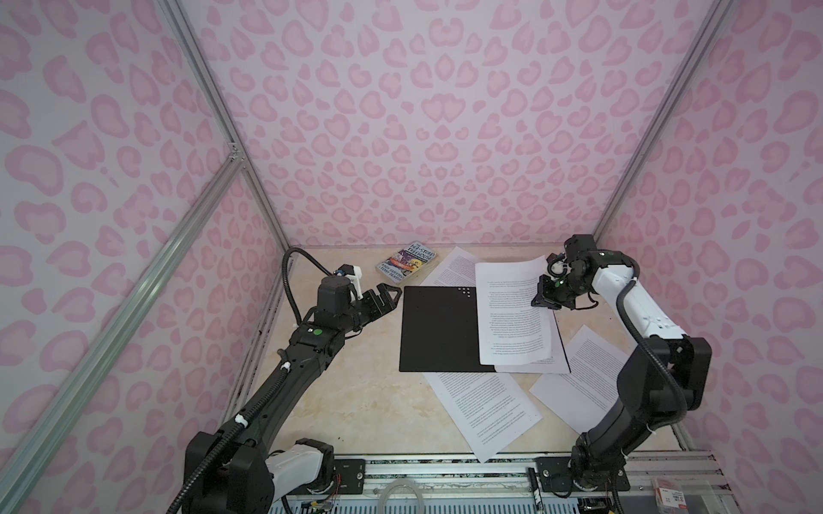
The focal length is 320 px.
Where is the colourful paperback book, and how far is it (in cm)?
(408, 260), 115.9 cm
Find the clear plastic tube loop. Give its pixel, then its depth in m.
(422, 505), 0.712 m
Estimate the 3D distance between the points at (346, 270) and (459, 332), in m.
0.430
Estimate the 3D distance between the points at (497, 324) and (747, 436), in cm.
57.5
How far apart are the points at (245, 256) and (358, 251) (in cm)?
38.4
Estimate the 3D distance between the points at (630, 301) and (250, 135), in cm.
104.3
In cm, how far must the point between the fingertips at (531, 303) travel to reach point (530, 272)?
10.3
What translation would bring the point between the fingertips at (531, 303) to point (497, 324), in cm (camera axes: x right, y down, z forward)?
-9.5, 5.7, 0.1
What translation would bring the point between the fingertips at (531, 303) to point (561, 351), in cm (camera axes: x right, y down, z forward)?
11.3, 15.0, 7.5
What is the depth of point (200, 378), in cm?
82.0
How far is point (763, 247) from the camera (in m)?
0.656
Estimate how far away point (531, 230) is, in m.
1.223
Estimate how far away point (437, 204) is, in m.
1.131
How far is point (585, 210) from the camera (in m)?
1.153
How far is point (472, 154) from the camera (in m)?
0.992
